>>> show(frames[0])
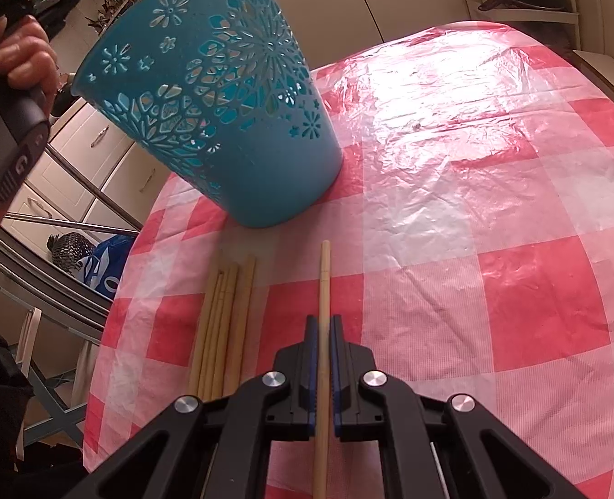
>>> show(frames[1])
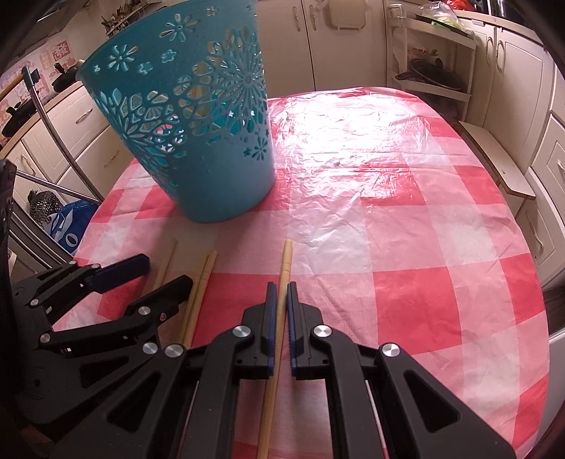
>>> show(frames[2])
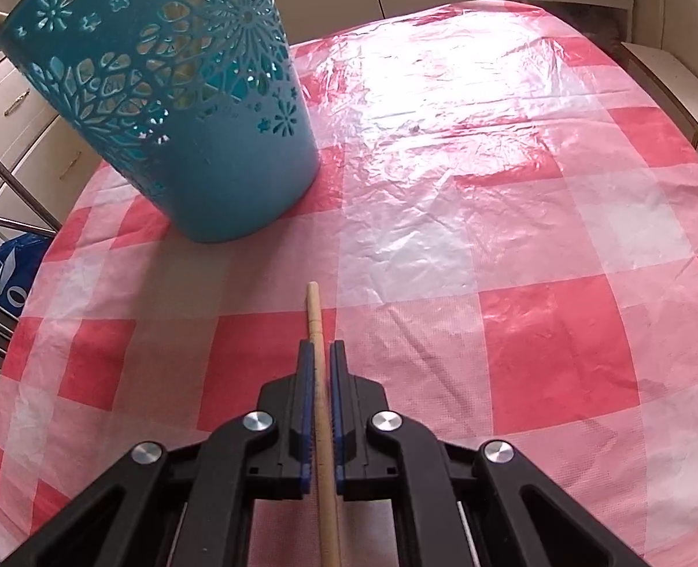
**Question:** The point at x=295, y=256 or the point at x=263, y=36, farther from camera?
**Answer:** point at x=295, y=256

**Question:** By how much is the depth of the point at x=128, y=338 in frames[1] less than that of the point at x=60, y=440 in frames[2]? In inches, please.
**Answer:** 2.4

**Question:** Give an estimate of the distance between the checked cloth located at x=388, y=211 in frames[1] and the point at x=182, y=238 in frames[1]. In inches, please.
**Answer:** 6.6

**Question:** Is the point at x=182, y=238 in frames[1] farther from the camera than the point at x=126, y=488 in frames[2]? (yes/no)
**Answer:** Yes

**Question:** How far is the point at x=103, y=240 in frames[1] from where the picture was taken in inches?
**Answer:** 7.5

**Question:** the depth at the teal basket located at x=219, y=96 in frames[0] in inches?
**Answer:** 4.4

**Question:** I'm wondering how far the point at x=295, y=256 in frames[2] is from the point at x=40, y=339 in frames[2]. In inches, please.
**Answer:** 8.0

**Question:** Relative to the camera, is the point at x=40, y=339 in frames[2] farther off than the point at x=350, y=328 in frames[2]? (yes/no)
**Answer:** Yes

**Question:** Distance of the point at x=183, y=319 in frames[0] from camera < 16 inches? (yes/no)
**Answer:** Yes

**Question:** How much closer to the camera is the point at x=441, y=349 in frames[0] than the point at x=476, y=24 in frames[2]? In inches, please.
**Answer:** 5.8

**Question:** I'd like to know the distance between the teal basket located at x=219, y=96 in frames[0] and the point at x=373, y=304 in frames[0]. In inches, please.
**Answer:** 4.8

